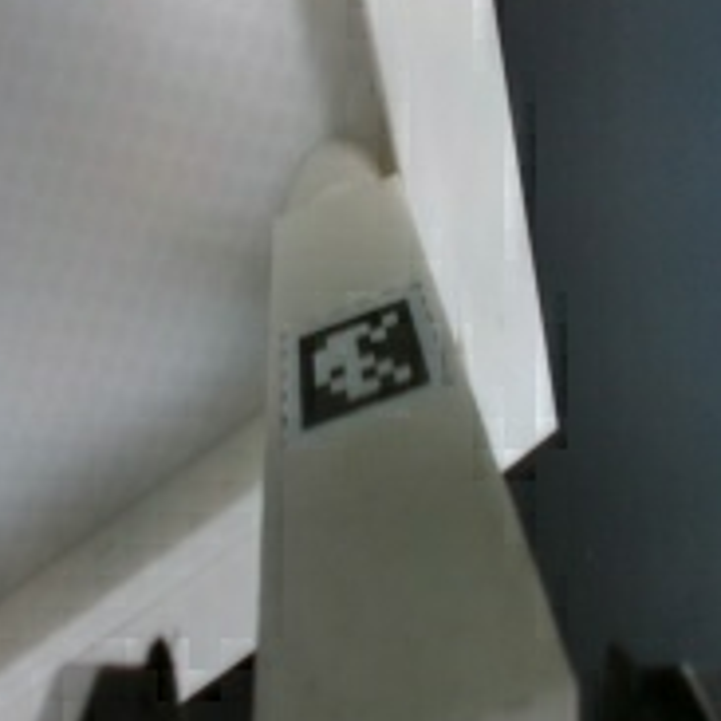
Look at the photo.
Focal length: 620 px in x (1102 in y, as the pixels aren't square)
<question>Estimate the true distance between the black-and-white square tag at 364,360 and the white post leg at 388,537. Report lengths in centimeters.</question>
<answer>Close to 2.9 centimeters.</answer>
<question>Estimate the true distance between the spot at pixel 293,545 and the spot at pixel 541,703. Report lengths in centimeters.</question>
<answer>Close to 3.5 centimeters.</answer>
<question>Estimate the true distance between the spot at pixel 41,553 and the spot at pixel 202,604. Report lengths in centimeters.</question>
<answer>Close to 5.8 centimeters.</answer>
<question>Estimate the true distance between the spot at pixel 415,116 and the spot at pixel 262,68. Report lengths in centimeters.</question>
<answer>Close to 4.5 centimeters.</answer>
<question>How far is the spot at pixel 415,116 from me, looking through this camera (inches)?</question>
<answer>Estimated at 6.0 inches.</answer>
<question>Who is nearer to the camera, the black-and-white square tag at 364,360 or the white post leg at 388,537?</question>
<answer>That's the white post leg.</answer>
